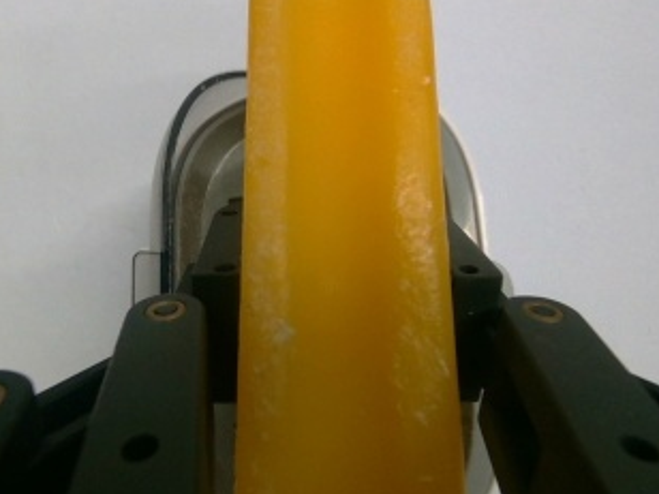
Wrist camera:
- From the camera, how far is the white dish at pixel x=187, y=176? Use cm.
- Approx. 11.4 centimetres
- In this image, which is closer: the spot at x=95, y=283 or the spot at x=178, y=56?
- The spot at x=95, y=283
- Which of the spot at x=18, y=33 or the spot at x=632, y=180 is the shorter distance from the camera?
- The spot at x=18, y=33
